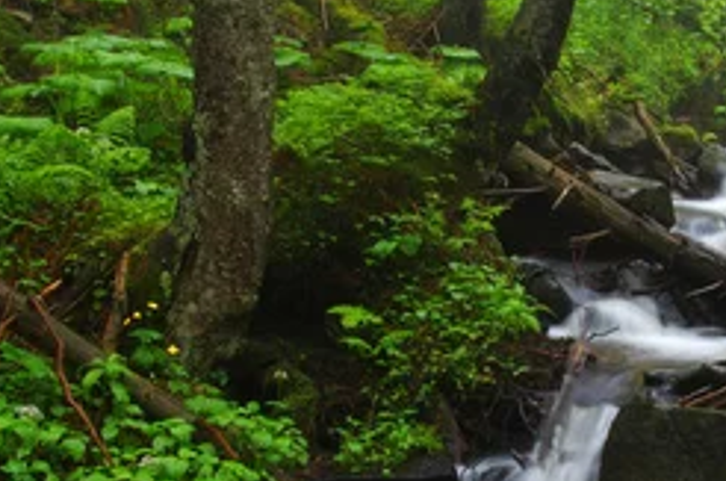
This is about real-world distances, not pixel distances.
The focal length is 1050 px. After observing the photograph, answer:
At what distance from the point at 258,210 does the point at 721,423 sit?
285cm

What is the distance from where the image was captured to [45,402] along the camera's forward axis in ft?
16.9

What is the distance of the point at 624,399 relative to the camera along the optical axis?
7.17 meters

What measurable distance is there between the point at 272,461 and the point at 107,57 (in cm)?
327

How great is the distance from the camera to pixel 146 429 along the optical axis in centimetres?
496

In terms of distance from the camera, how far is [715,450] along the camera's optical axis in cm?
567

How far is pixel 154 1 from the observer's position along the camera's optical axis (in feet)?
32.2

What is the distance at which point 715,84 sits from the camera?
15.0 meters

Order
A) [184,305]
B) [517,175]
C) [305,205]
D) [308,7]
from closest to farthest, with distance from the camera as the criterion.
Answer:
1. [184,305]
2. [305,205]
3. [517,175]
4. [308,7]

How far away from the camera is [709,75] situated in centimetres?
1503

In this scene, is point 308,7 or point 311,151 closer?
point 311,151

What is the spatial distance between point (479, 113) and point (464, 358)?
2483 millimetres

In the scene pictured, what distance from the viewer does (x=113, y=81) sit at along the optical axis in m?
7.16

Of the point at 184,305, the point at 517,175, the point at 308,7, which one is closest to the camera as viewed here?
the point at 184,305

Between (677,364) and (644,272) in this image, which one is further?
(644,272)

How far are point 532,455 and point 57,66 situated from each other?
413 cm

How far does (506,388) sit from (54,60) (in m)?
3.76

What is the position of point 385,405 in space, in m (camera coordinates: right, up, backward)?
(0.14, -1.01, -6.43)

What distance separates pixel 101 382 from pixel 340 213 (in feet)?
7.30

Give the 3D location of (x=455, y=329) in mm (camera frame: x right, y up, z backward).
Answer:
(583, -554, -6546)

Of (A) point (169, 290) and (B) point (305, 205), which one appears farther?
(B) point (305, 205)

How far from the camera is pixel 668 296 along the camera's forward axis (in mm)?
8901

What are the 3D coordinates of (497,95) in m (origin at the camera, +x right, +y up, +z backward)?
(1.05, 1.12, -8.18)
